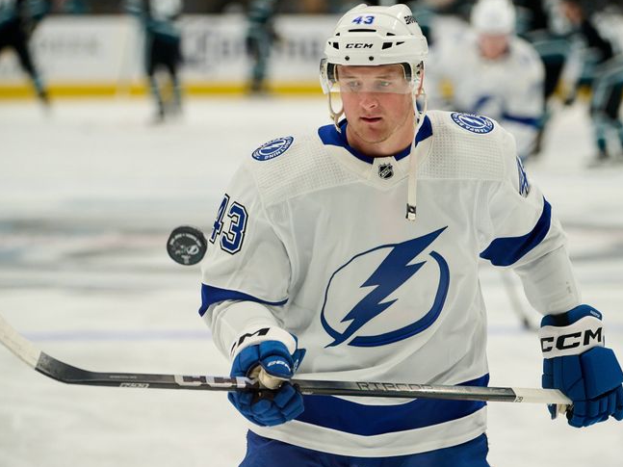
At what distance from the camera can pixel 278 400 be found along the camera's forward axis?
11.2ft

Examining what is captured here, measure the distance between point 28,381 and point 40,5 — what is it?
16.9m

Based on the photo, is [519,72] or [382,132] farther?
[519,72]

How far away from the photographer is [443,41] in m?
25.6

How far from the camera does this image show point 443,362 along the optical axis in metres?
3.80

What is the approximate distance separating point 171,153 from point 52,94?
7891 millimetres

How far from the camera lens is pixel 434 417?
12.4ft

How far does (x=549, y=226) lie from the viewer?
394cm

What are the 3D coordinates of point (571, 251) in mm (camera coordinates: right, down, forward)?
(1315, 93, 11506)

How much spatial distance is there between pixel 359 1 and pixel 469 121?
843 inches

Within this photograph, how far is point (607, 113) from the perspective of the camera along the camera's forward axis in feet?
58.2

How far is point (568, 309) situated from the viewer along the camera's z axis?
396cm

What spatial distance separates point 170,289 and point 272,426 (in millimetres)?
6509

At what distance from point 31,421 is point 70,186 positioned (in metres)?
9.19

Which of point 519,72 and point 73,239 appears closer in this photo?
point 519,72

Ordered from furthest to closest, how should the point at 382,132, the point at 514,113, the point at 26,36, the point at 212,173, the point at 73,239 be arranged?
the point at 26,36 → the point at 212,173 → the point at 73,239 → the point at 514,113 → the point at 382,132

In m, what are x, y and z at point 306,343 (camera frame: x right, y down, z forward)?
(-0.01, 0.18, 3.77)

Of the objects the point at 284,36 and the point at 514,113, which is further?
the point at 284,36

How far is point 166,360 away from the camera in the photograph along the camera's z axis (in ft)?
25.9

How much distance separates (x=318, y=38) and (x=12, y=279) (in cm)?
1685

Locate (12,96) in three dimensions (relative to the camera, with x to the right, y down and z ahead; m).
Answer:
(-3.47, -1.58, 26.30)

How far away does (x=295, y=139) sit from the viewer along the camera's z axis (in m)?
3.80

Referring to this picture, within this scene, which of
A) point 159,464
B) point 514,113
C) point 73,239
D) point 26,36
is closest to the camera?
point 159,464
